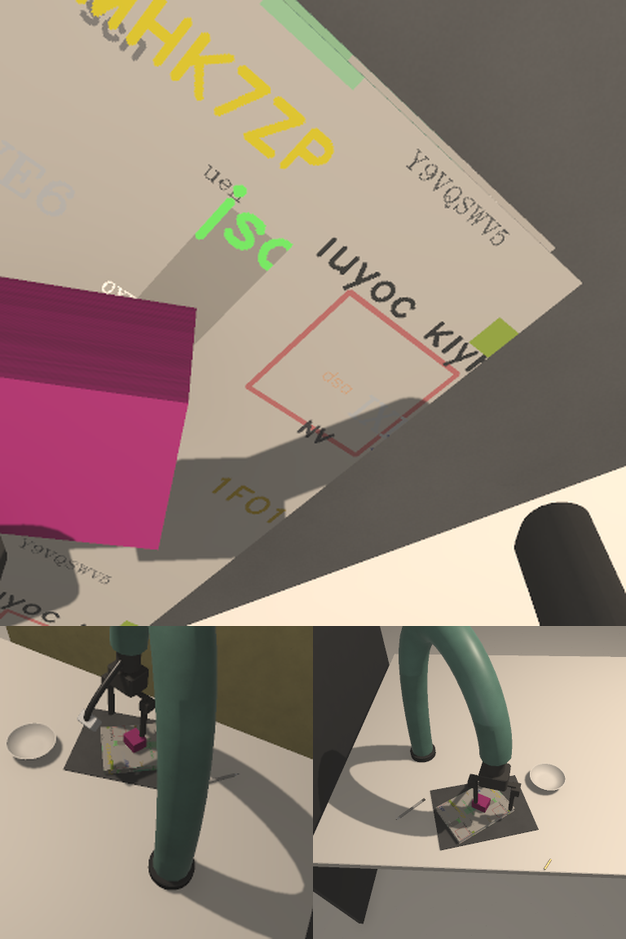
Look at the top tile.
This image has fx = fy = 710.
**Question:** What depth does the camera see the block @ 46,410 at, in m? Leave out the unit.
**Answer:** 0.112

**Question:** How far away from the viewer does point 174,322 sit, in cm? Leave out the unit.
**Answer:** 13.1

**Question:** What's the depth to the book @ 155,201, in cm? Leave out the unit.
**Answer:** 12.4

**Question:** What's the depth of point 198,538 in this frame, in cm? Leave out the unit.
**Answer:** 17.5

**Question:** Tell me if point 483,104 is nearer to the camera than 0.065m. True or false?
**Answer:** False

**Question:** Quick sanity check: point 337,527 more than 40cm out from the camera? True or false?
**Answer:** False

